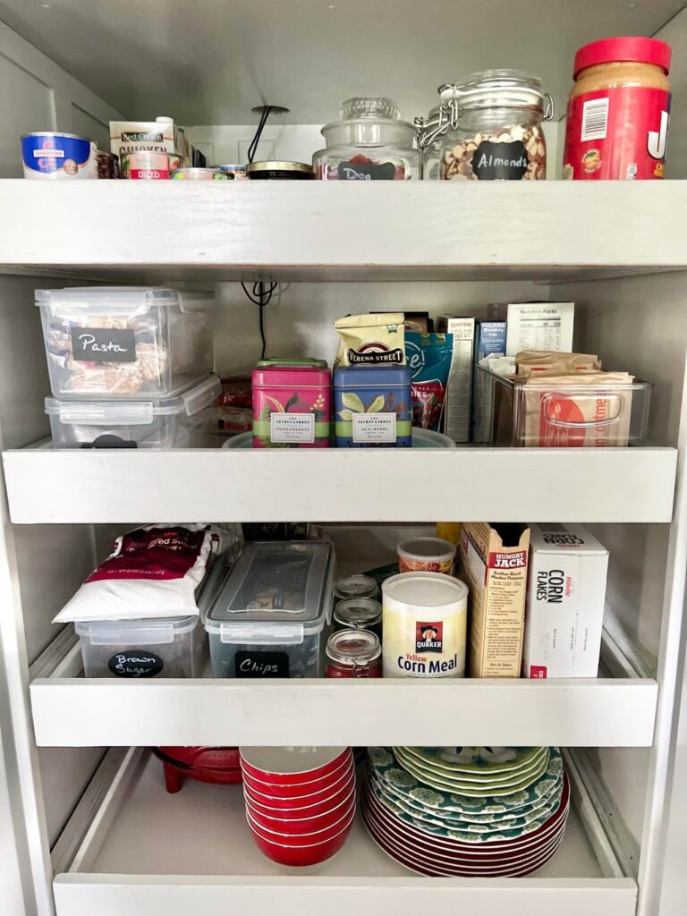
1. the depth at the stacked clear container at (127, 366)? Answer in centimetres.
108.1
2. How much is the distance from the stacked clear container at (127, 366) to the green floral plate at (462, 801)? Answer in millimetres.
686
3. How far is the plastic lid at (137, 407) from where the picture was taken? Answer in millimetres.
1084
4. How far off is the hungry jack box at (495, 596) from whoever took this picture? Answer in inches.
42.9
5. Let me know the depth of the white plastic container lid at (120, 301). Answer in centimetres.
106.9
